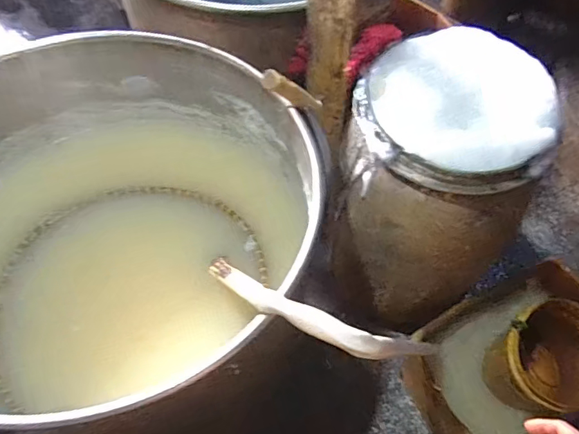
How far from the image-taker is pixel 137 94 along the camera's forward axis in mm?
1130

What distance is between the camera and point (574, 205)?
1.779 meters

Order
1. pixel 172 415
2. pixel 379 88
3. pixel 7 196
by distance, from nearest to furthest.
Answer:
pixel 379 88, pixel 7 196, pixel 172 415

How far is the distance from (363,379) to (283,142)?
762 mm

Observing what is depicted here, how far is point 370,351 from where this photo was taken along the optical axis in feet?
2.065

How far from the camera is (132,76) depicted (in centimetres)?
109.6

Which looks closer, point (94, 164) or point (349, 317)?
point (94, 164)

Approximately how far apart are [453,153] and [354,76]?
1.016 ft

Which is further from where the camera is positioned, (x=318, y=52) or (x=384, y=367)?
(x=384, y=367)

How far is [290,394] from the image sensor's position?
132.4cm

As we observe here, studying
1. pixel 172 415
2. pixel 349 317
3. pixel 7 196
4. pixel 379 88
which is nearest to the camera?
pixel 379 88

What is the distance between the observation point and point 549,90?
879 millimetres

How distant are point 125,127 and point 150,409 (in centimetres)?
73.3

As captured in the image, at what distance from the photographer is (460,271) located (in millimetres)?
1120

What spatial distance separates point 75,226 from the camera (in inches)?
41.54

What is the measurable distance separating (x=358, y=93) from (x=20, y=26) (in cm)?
204.1

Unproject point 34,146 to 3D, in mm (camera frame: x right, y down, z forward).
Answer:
(-576, -156, 1121)

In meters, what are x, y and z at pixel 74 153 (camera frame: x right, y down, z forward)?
(-0.510, -0.149, 1.172)

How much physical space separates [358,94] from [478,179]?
1.027 ft

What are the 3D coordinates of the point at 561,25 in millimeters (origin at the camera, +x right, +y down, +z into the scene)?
(1265, -887, 2168)

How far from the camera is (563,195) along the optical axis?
70.56 inches

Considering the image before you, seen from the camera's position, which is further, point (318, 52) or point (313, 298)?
point (313, 298)

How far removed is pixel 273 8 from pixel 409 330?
92.8cm
